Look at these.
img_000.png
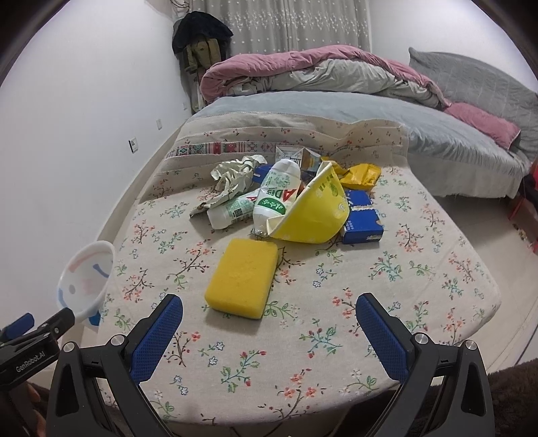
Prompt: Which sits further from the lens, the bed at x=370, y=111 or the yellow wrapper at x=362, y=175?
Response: the bed

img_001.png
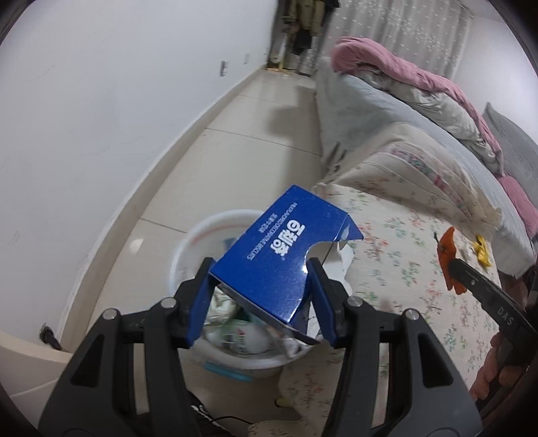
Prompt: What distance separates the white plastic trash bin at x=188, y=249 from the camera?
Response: approximately 8.8 in

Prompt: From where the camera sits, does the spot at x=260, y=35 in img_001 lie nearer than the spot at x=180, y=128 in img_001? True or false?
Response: false

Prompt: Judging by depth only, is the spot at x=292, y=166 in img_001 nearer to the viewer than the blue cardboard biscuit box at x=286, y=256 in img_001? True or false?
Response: false

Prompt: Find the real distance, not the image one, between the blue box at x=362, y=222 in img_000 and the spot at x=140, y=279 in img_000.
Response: approximately 12.5 in

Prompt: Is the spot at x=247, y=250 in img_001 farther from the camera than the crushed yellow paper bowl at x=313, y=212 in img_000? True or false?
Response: false

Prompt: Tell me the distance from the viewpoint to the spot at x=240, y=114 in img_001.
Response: approximately 43.4 in

